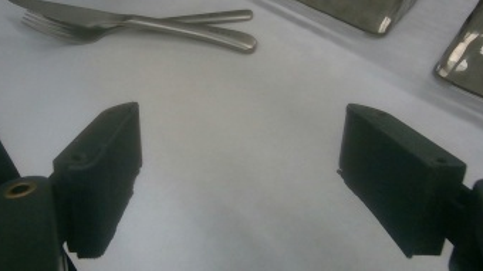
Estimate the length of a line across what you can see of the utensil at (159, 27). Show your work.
Real span ~ 20.8 cm
Edges: (24, 7), (256, 43)
Span in pixels = sqrt((256 - 24)**2 + (43 - 7)**2) = 235 px
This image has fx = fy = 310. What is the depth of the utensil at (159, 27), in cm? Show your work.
Distance = focal length * real span / span in pixels = 310 * 20.8 / 235 = 27.4 cm
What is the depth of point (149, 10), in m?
0.288
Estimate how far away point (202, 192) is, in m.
0.179
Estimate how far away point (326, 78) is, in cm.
22.2
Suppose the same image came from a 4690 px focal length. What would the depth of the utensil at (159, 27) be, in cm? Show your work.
Distance = focal length * real span / span in pixels = 4690 * 20.8 / 235 = 415.1 cm
